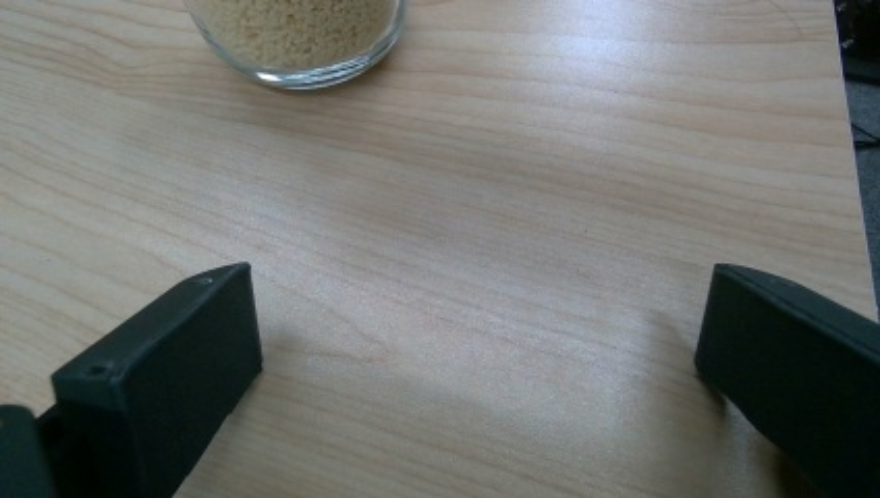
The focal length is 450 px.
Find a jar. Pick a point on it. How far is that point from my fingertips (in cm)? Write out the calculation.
Where the fingertips would meet: pixel (474, 275), depth ≈ 11.2 cm
Jar: pixel (301, 44), depth ≈ 11.1 cm
Forward = object depth − fingertip depth = 11.1 − 11.2 = -0.1 cm
Right of the fingertips ≈ -4.3 cm
Down from the fingertips ≈ -5.7 cm
Distance = √(forward² + right² + down²) = √((-0.1)² + (-4.3)² + (-5.7)²) = 7.1 cm
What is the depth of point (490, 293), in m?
0.103
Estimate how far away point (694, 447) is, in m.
0.088
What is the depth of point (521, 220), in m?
0.111
